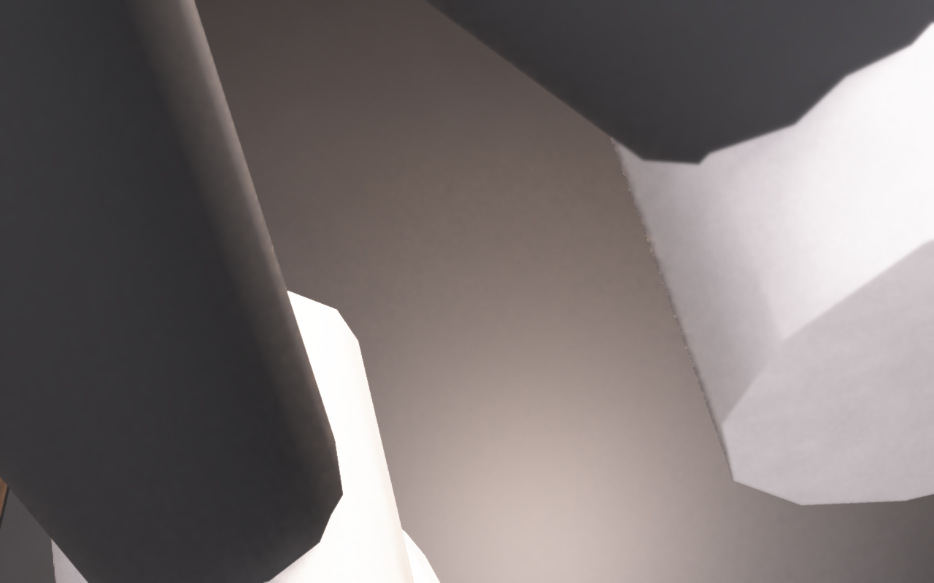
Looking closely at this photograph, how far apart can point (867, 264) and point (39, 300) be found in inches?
5.82

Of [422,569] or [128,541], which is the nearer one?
[128,541]

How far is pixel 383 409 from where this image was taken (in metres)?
0.670

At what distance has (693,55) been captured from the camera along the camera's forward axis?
0.642ft

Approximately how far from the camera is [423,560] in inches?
23.62

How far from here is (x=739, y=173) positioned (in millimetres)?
214

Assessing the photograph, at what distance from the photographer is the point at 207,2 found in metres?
0.792

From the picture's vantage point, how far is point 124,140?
0.825ft

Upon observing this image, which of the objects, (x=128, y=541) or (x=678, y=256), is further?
(x=128, y=541)

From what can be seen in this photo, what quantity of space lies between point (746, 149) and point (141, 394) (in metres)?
0.148

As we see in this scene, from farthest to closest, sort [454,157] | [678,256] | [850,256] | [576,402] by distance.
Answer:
1. [454,157]
2. [576,402]
3. [678,256]
4. [850,256]

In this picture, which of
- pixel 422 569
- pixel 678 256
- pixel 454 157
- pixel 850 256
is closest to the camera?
pixel 850 256

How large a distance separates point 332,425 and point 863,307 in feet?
0.908

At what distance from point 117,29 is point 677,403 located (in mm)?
471

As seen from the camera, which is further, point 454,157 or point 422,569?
point 454,157

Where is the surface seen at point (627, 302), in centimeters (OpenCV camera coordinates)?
(7.4, 0.5, 69.9)

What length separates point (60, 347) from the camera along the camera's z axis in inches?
11.14

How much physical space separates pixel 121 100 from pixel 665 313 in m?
0.476

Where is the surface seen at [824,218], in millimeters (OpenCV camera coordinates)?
(48, -10, 201)

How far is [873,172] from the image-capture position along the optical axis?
0.642 ft

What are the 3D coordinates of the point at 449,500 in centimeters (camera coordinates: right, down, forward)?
(-0.8, 9.0, 64.8)

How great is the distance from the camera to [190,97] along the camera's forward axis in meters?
0.269
